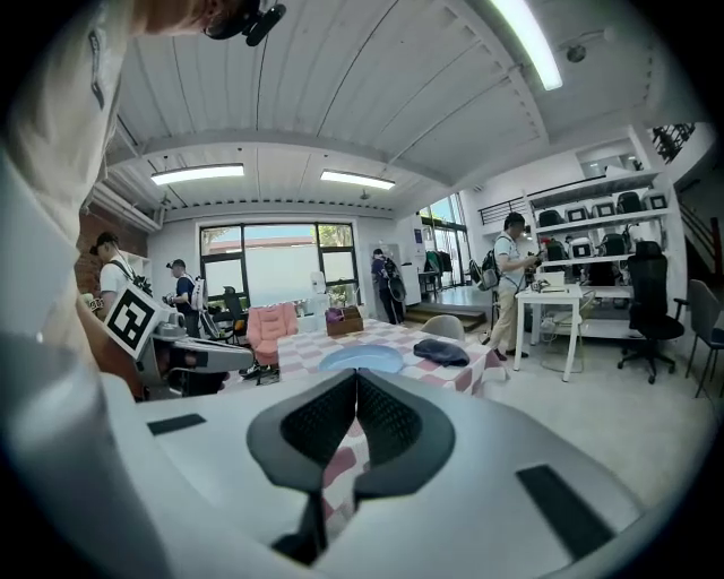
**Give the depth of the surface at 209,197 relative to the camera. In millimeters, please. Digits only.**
2328

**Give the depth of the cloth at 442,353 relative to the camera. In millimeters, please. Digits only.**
458

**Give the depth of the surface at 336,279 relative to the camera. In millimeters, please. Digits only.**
4218

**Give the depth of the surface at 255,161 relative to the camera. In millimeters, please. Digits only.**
1871

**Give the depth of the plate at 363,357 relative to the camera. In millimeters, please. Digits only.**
560

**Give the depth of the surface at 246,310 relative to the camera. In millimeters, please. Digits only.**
3182

